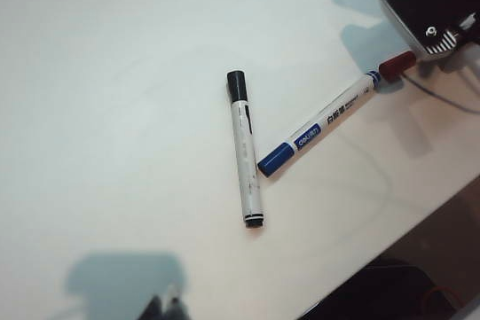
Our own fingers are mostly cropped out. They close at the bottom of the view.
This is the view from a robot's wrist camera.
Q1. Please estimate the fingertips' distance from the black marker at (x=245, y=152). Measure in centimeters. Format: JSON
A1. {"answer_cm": 26}

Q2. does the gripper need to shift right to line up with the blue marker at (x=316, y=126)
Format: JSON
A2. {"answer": true}

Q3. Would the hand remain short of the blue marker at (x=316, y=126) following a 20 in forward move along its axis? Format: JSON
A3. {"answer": false}

